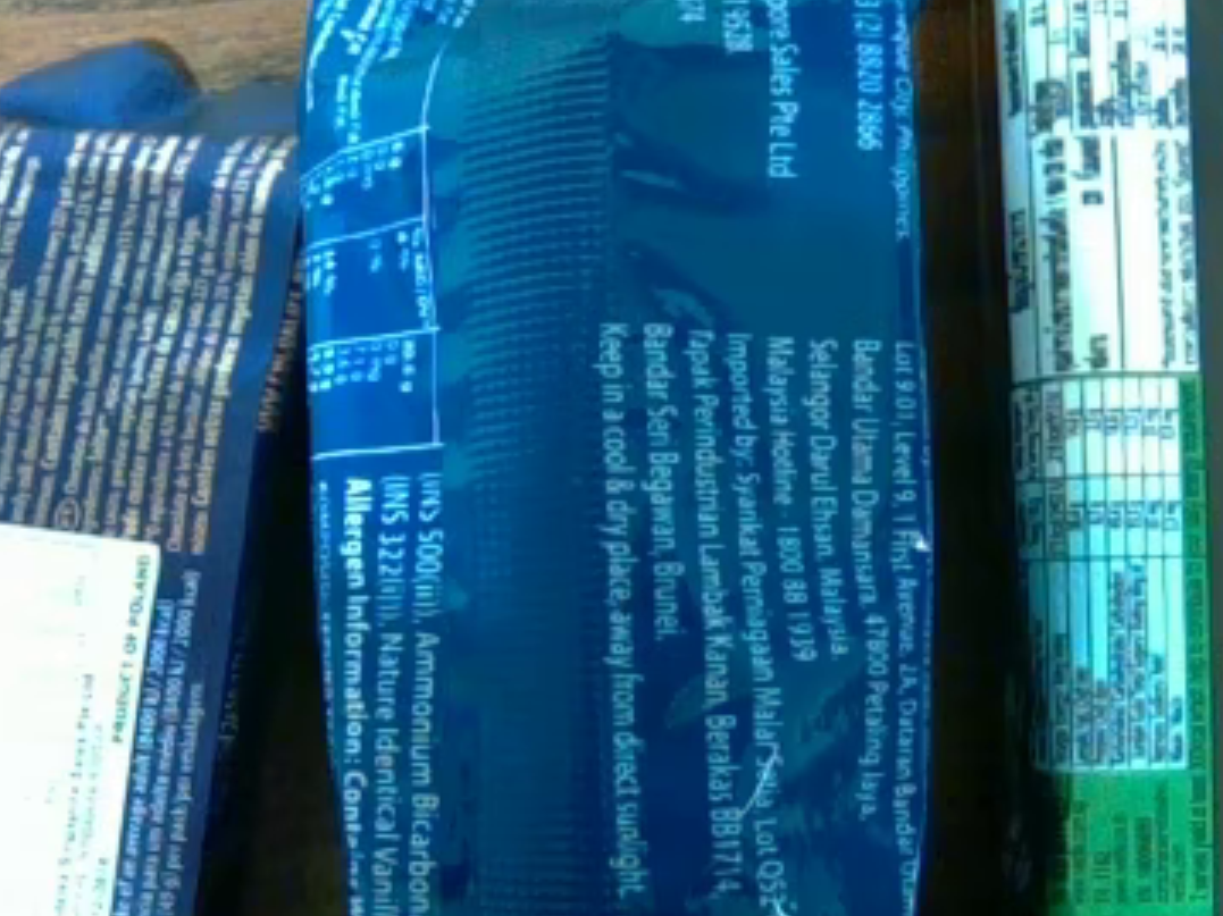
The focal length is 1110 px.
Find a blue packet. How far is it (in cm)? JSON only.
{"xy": [614, 246], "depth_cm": 7.3}
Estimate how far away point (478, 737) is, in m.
0.07
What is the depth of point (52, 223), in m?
0.09
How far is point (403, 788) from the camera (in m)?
0.08
